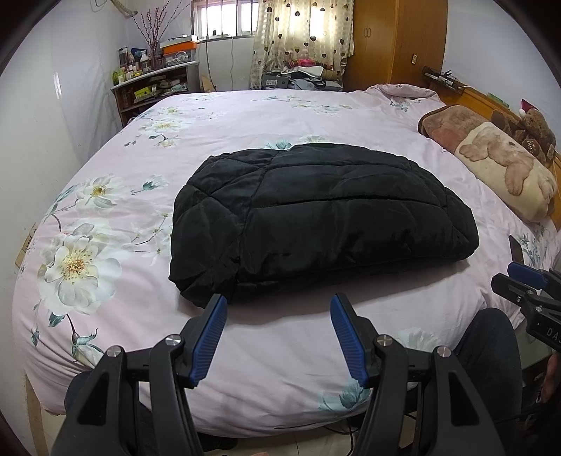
Input: Find which of the folded black quilted jacket at [315, 217] and the spot at pixel [418, 103] lies farther from the camera.
Output: the spot at pixel [418, 103]
Input: Give the 3D distance separating the folded black quilted jacket at [315, 217] and the spot at pixel [263, 203]. (in mm)
Output: 59 mm
Input: How far are the spot at pixel [299, 266] and the spot at pixel [418, 103] from each other? (in mm)
Output: 1450 mm
